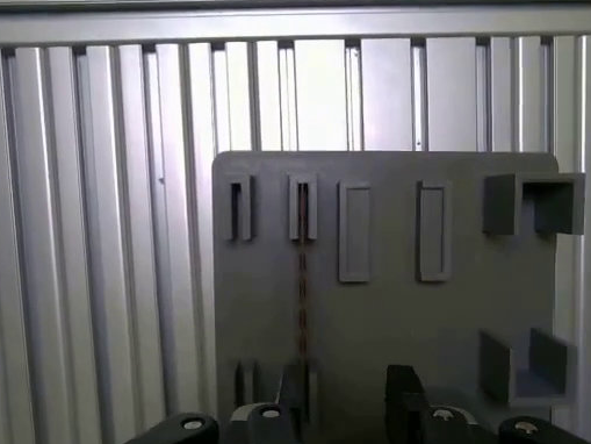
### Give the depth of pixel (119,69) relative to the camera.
27.1 cm

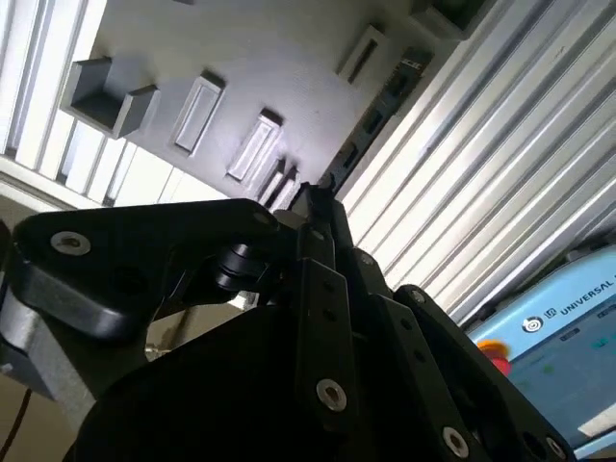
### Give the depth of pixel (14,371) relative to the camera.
7.6 cm

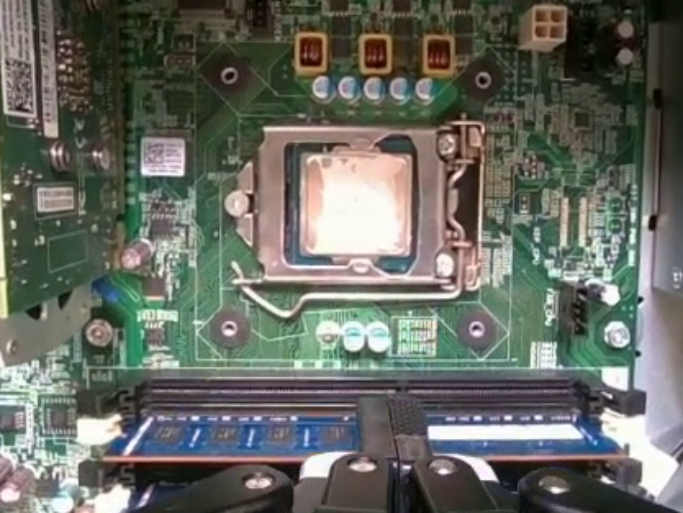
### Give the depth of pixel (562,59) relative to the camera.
19.0 cm

